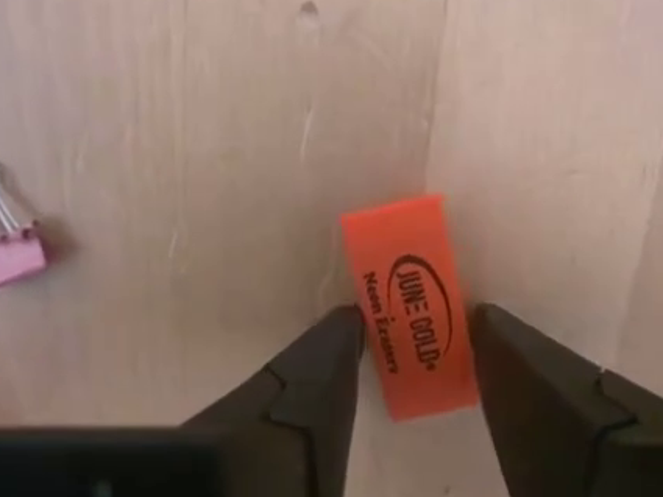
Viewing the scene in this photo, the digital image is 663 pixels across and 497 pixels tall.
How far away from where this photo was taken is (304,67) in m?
0.093

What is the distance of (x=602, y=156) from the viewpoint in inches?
3.67

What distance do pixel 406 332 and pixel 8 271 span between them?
0.079m

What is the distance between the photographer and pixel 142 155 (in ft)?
0.322

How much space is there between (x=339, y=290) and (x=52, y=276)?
57 mm

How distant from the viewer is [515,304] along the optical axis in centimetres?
10.1

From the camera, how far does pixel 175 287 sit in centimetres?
10.4

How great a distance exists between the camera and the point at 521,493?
78mm

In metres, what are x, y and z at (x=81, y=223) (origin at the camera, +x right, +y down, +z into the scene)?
(-0.048, -0.005, 0.102)

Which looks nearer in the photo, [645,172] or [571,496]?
[571,496]

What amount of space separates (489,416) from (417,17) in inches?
2.91

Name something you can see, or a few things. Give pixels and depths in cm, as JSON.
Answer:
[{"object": "orange-red eraser", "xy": [406, 296], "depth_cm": 9.5}]

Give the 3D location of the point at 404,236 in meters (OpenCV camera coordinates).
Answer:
(0.014, -0.002, 0.094)

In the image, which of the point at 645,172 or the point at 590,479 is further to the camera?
the point at 645,172

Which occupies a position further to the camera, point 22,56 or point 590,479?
point 22,56

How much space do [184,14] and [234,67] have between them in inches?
0.48

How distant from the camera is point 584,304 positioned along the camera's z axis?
0.328ft

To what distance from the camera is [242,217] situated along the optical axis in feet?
0.327
